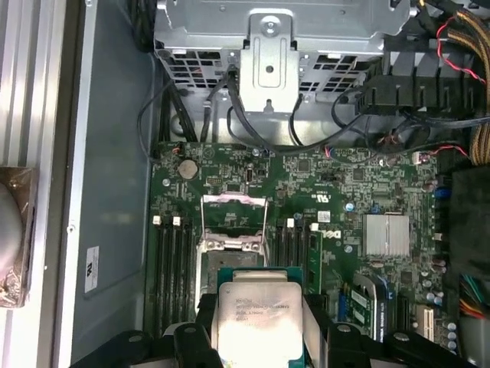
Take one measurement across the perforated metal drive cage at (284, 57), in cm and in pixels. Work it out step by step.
Physical size ≈ 18.9 cm
Edges: (158, 57), (377, 57)
Size in the image = 377 - 158 = 219 px
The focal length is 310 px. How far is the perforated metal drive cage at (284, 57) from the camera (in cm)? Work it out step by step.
Distance = focal length × physical size / size in the image = 310 × 18.9 / 219 = 26.8 cm
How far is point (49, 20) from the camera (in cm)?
36.1
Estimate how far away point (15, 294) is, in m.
0.33
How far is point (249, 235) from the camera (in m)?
0.31
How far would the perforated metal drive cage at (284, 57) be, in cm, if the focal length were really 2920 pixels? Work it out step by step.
Distance = focal length × physical size / size in the image = 2920 × 18.9 / 219 = 252.0 cm
